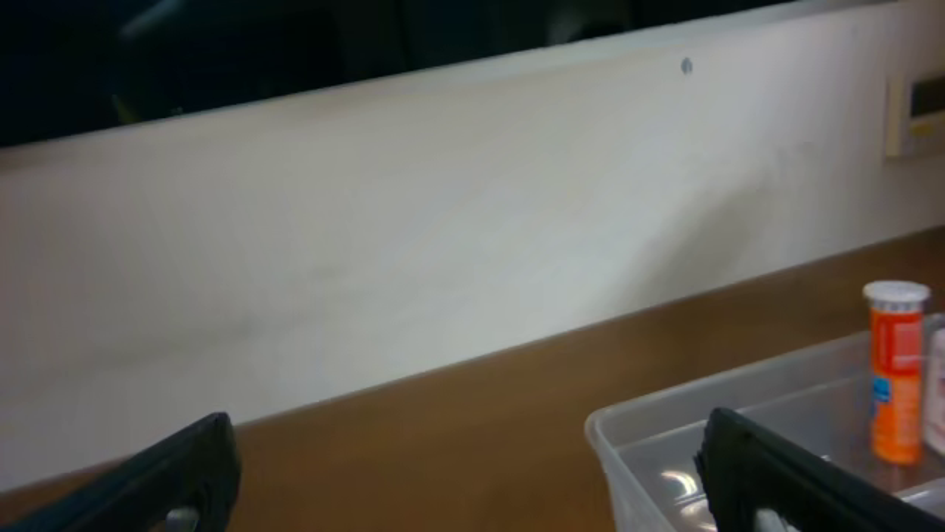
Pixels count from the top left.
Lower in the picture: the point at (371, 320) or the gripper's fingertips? the gripper's fingertips
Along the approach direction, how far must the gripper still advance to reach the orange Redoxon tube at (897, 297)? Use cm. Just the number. 22.4
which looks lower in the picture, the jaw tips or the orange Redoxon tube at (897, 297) the jaw tips
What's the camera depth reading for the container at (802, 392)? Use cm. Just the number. 36.5
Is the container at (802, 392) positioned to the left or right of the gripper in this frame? right
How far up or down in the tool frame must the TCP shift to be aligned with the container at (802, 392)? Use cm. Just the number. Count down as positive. 17.5
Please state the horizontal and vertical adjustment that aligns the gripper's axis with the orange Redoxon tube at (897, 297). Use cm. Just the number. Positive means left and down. [-30.2, 9.6]
